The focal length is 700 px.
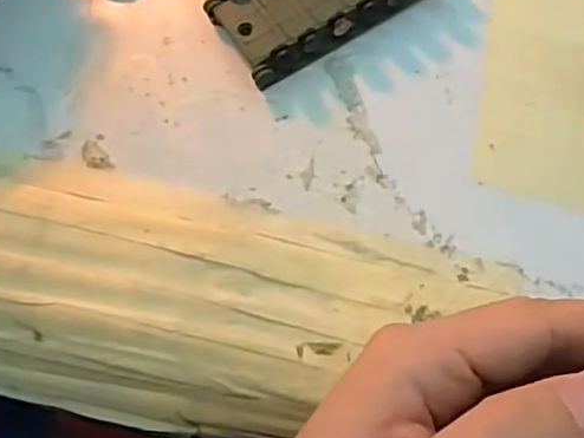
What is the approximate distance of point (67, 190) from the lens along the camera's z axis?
25.7 cm

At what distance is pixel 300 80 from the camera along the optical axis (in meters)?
0.272

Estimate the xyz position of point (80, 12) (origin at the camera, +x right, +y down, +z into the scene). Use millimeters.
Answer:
(-86, -85, 291)

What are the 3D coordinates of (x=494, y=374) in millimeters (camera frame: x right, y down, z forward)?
(52, 40, 180)

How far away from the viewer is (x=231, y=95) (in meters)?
0.272

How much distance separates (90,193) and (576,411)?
17.9cm

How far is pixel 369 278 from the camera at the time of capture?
0.242 meters

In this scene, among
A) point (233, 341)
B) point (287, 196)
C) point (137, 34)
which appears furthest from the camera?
point (137, 34)

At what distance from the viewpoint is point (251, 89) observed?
0.273 metres

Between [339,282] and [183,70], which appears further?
[183,70]

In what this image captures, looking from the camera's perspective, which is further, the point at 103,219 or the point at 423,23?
the point at 423,23

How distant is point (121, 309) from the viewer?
238 mm

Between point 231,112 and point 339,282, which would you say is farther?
point 231,112

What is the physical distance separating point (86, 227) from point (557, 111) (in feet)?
0.580

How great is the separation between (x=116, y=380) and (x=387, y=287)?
94 millimetres

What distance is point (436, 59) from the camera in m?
0.271

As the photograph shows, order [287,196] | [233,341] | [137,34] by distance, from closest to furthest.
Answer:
[233,341]
[287,196]
[137,34]

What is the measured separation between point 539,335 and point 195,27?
18.1 cm

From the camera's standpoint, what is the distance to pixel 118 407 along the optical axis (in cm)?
24.3

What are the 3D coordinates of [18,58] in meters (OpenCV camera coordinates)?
(-0.108, -0.064, 0.285)

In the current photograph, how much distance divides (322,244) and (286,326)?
3.1 centimetres

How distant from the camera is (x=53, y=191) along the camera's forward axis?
0.256 metres

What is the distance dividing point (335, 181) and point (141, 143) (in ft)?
0.244
